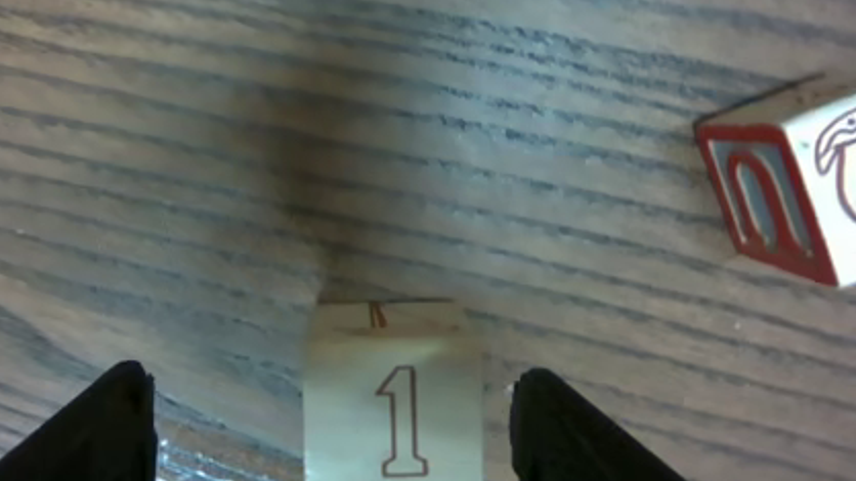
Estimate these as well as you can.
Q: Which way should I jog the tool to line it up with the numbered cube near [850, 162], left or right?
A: Right, that's it.
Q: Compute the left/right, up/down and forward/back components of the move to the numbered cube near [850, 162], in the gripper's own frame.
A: Go 8.1 cm right, 2.6 cm up and 2.6 cm forward.
